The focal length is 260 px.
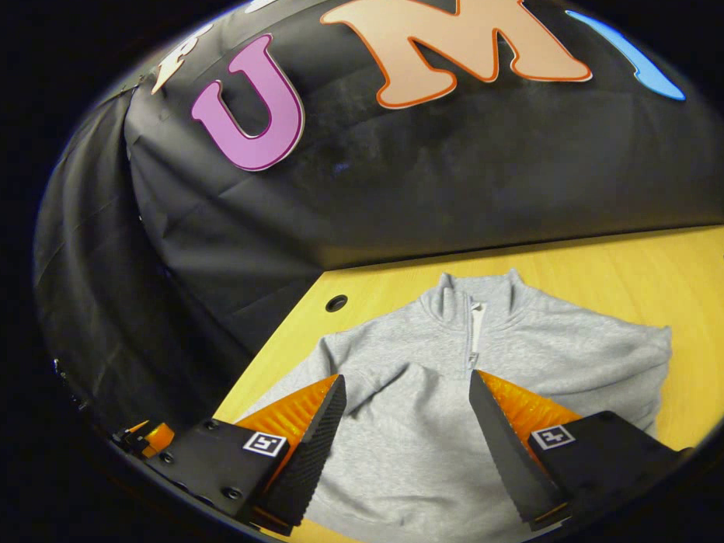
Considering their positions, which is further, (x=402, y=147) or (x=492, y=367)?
(x=402, y=147)

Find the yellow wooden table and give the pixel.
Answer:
(693, 300)

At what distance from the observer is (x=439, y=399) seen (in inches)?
9.20

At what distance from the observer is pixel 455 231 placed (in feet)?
1.429

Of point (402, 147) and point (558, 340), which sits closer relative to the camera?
point (558, 340)

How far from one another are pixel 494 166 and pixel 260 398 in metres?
0.588

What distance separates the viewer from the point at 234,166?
43.9cm

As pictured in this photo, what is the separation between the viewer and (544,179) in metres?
0.293

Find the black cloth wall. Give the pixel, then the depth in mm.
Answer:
(450, 183), 375 mm

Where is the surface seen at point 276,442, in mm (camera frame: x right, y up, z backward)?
(-36, -72, -69)

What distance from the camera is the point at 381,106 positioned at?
0.317m

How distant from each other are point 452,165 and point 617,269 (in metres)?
0.338

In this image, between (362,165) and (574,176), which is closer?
(574,176)

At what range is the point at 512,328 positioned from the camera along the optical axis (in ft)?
0.873

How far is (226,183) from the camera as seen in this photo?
466 millimetres

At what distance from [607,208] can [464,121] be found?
0.978 ft

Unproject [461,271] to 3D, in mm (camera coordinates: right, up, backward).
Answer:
(185, 0, -438)

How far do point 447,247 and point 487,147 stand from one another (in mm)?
236

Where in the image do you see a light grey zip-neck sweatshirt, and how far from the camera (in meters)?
(528, 354), 0.223 meters

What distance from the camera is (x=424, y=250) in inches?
19.55
